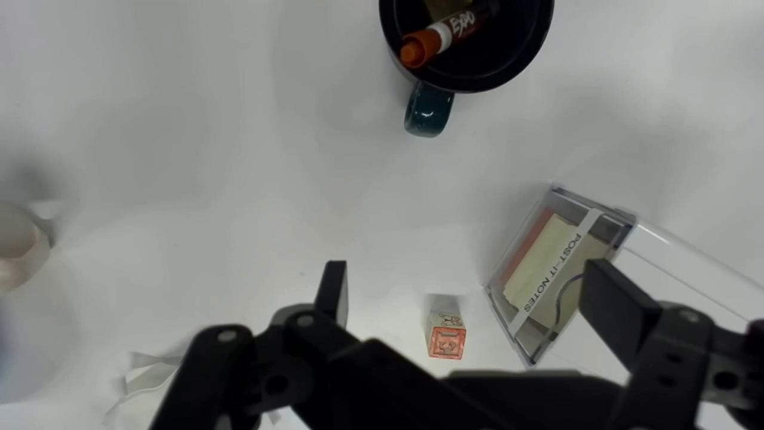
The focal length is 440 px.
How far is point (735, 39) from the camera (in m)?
0.35
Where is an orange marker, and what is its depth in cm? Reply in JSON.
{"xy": [441, 39], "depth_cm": 26.6}
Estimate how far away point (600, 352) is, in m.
0.27
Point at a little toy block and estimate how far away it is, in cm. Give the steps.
Pixel: (447, 342)
Edges: (444, 357), (448, 313)
Apparent size = √((448 − 444)² + (357 − 313)²) = 44 px
Physical size ≈ 3.9 cm
Distance = focal length × physical size / apparent size = 440 × 3.9 / 44 = 39.0 cm
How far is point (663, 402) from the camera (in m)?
0.08
